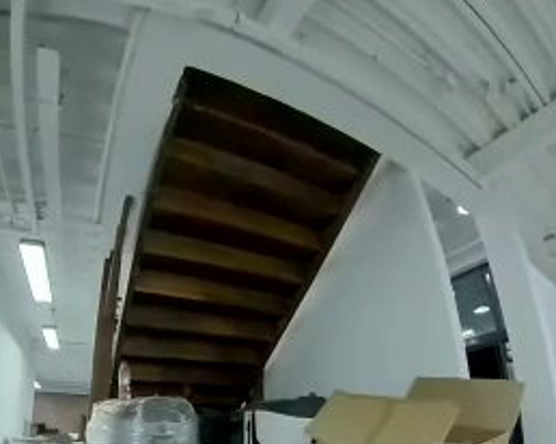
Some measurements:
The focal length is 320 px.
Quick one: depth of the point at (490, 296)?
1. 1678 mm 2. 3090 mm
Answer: 2.
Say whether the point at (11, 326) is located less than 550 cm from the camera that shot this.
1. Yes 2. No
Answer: 1.
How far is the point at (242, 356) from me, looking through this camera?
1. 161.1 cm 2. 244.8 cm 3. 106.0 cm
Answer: 2.
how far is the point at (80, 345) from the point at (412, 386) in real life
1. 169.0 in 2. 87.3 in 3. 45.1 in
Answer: 1.
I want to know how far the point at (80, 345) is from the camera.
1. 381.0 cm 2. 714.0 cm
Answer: 1.
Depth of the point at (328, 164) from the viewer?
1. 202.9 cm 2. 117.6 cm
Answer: 1.
